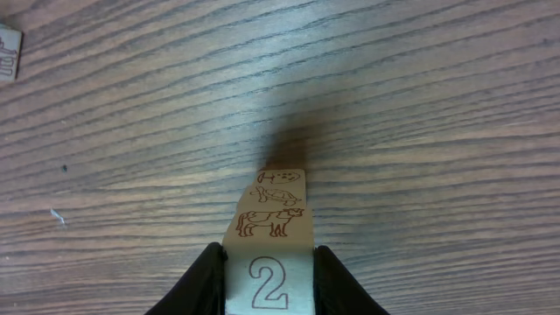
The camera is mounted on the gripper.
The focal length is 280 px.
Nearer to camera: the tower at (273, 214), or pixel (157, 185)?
The tower at (273, 214).
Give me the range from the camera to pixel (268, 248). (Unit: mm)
89 mm.
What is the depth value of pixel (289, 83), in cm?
16.5 cm.
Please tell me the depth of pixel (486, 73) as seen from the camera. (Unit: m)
0.156 m.
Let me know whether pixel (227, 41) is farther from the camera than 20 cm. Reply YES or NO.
NO.
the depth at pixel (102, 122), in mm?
179 mm.
